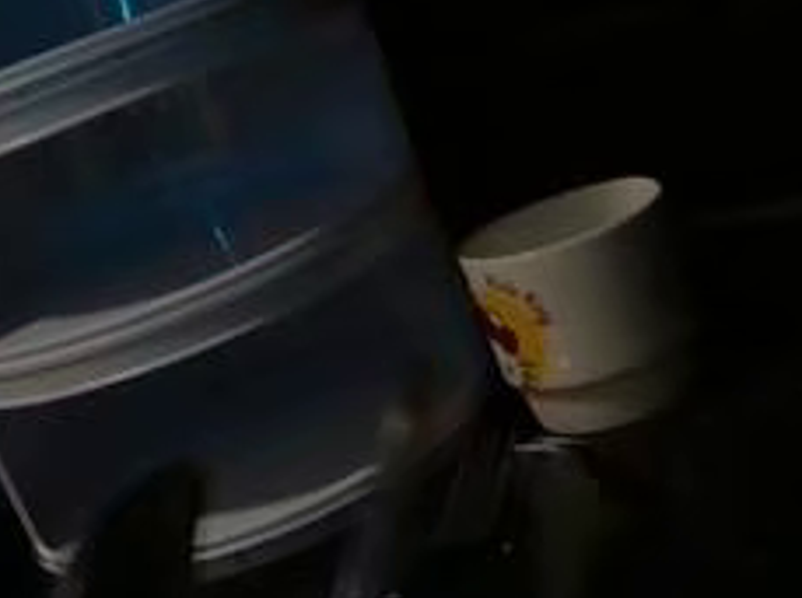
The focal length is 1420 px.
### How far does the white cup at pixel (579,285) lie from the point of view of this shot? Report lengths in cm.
54.3

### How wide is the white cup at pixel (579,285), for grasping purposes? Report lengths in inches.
3.1

